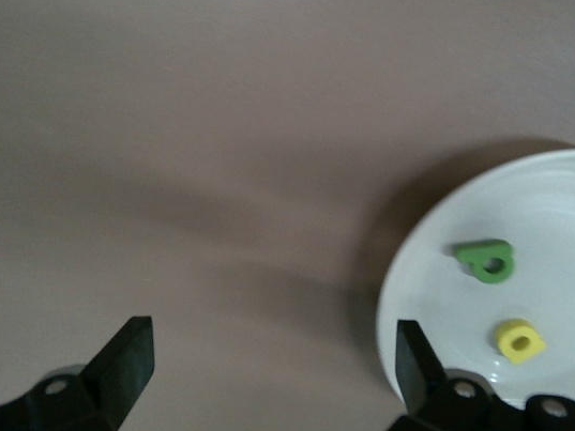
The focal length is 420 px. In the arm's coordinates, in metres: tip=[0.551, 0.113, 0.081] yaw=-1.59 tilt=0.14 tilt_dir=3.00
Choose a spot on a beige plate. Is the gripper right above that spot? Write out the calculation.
Beige plate: at (560, 219)
Going straight down, the gripper lands at: (288, 241)
Error right in the image ≈ 0.157 m
Error up in the image ≈ 0.015 m
Image right, in the arm's axes = (cos(yaw), sin(yaw)) = (cos(-1.59), sin(-1.59)) = (-0.019, -1.000)
Image up, in the arm's axes = (-sin(yaw), cos(yaw)) = (1.000, -0.019)
Move = error right × image right + error up × image up = 0.157 × (-0.019, -1.000) + 0.015 × (1.000, -0.019) = (0.012, -0.157) m
Target = tip + move = (0.551, 0.113) + (0.012, -0.157) = (0.563, -0.044) m
Distance to move = √(0.012² + (-0.157)²) = 0.157 m
Lined up (within 0.02 m)? 0.157 ≥ 0.02, so no
